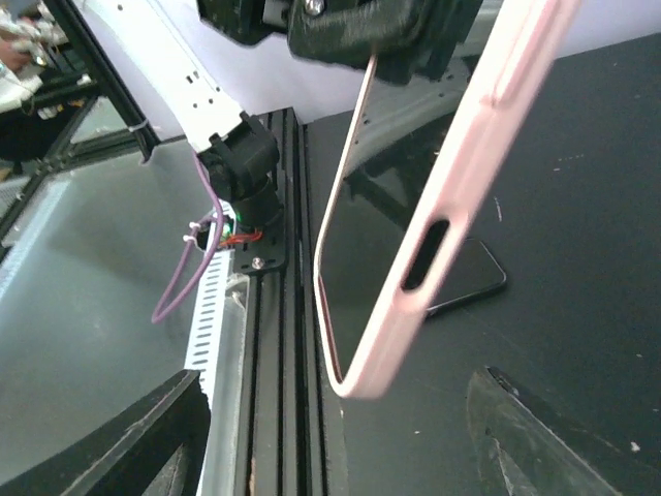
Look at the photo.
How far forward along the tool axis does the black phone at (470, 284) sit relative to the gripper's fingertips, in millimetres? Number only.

291

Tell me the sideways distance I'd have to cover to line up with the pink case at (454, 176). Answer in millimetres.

right: 21

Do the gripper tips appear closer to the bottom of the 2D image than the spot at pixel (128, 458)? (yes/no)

No.

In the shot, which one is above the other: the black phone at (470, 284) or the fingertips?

The black phone at (470, 284).

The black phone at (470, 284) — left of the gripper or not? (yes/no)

No.

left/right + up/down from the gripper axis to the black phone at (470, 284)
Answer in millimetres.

right: 141, down: 144

